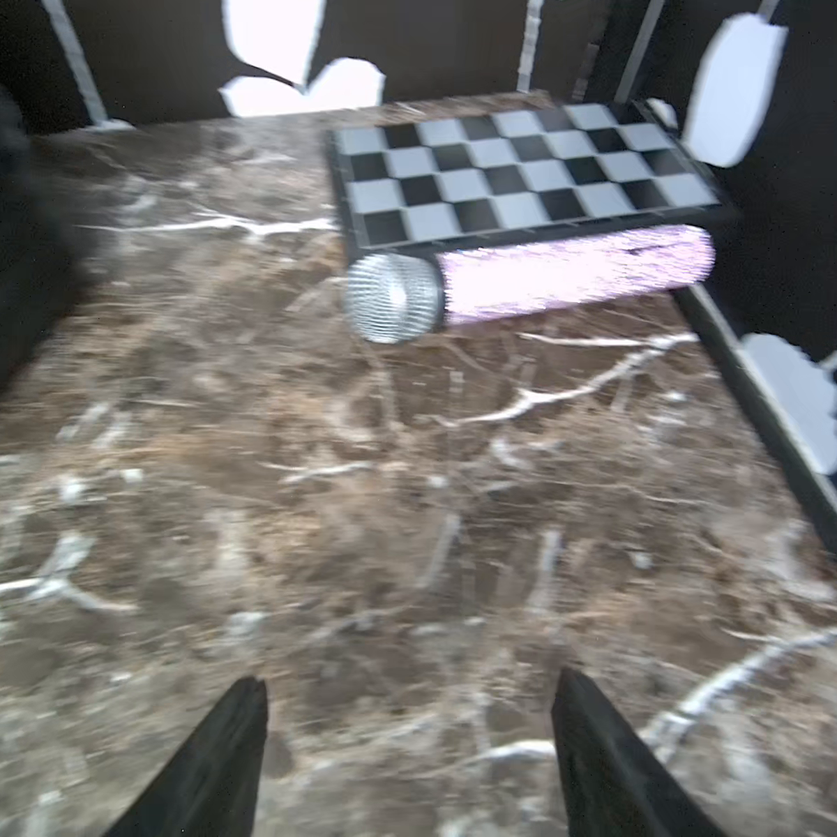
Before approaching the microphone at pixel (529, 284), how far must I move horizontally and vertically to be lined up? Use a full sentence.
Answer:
The end effector points straight at the microphone at pixel (529, 284) after shifting 75 mm to the right and 32 mm up.
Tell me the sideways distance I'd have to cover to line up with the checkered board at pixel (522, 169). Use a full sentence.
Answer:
Centering the tool tip on the checkered board at pixel (522, 169) calls for a sideways translation of 86 mm to the right.
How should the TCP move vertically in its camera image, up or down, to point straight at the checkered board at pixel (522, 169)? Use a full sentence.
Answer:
To point straight at the checkered board at pixel (522, 169), the robot's hand shifts in its camera picture up.
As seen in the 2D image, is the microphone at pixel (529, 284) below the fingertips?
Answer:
No.
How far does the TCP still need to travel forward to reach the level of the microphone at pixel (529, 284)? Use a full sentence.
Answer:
For the fingertips to be even with the microphone at pixel (529, 284), the arm must advance 232 mm.
